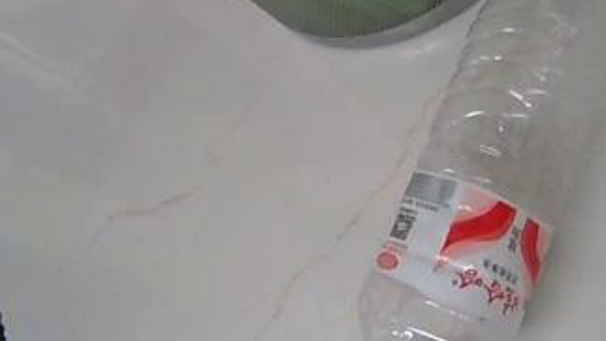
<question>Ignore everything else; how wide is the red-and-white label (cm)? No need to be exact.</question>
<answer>6</answer>
